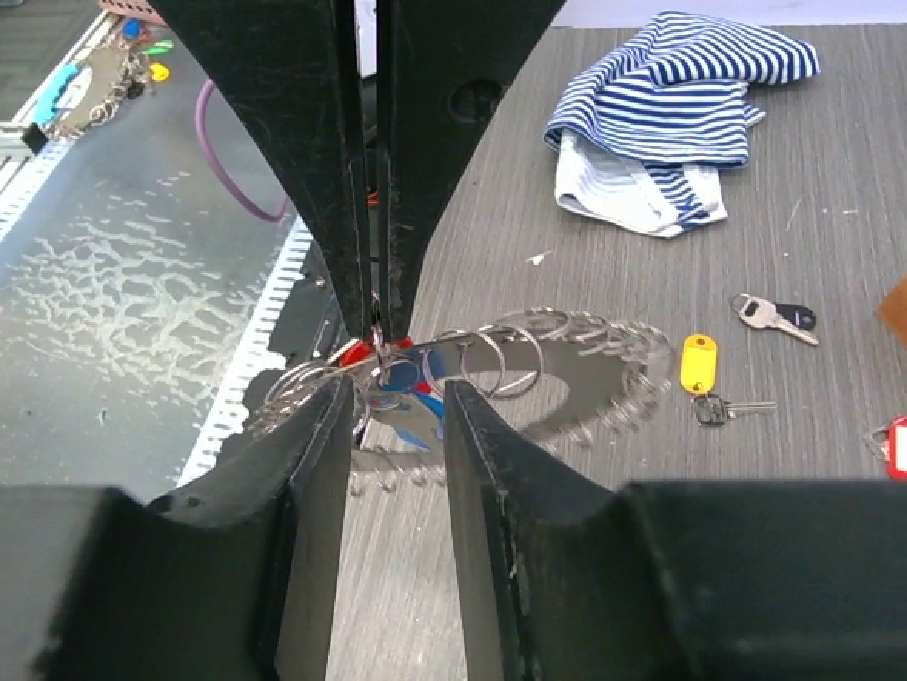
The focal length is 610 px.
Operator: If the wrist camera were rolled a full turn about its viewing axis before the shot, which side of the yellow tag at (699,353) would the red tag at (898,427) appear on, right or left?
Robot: Right.
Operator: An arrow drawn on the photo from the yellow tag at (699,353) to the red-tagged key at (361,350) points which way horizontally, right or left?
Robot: Left.
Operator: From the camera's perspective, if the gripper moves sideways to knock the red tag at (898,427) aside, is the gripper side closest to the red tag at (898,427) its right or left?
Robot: Right.
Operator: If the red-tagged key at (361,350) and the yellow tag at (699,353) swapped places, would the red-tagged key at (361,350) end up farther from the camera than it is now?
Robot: Yes.
